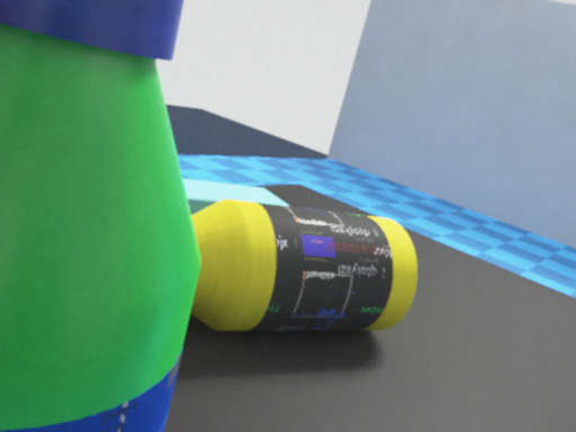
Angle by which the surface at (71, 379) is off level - 90°
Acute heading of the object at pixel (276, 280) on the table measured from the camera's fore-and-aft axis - 60°
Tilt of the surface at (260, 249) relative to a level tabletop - 53°
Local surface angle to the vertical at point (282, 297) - 2°
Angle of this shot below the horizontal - 15°
